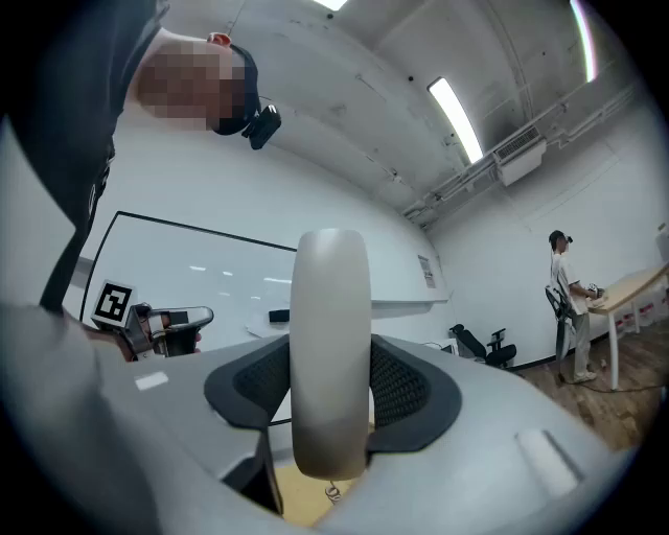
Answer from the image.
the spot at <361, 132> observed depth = 66 in
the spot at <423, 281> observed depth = 84 in
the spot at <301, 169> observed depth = 63 in
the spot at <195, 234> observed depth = 25 in
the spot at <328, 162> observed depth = 73 in
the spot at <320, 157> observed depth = 70 in
